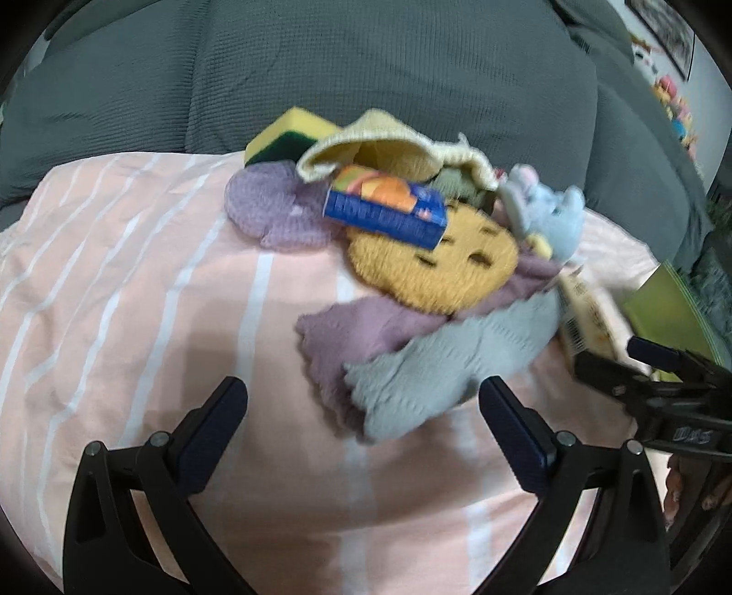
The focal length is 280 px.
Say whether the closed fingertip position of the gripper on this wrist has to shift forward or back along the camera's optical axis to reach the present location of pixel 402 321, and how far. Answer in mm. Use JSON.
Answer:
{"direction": "forward", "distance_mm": 28}

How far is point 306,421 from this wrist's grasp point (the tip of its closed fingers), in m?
0.04

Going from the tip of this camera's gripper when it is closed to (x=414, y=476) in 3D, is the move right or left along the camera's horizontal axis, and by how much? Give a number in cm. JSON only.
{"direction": "right", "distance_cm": 2.1}

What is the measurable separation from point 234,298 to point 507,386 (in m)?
0.15

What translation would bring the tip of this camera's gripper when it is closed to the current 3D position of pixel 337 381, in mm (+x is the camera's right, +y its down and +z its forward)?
(-13, 4, -1)

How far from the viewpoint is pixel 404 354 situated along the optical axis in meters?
0.13

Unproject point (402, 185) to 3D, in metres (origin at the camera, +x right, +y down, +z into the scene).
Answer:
(0.023, -0.072, 0.166)

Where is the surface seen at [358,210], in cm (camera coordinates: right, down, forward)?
(-0.4, -5.1, 15.5)

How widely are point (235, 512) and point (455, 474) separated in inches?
3.81

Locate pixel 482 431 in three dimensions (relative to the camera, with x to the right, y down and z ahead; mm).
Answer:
(58, 66, 120)

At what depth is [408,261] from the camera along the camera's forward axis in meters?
0.16

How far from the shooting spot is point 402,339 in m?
0.15

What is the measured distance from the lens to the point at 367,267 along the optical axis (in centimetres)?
16.5

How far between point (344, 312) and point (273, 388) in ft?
0.18

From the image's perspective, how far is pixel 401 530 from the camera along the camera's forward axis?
85 mm

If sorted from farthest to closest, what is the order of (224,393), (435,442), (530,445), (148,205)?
(148,205)
(435,442)
(224,393)
(530,445)

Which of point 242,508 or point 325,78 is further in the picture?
point 325,78

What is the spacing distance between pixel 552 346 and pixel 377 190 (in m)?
0.16

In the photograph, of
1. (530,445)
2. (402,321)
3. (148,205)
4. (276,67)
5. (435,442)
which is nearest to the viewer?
(530,445)

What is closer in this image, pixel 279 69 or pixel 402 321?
pixel 402 321

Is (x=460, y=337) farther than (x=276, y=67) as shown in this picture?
No

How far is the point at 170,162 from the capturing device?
26.4 centimetres

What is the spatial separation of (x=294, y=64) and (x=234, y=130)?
115mm

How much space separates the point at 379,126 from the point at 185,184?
0.727 feet

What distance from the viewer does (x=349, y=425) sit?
116 millimetres

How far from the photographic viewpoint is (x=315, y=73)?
0.25 metres

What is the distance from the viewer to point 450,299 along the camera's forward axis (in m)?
0.15
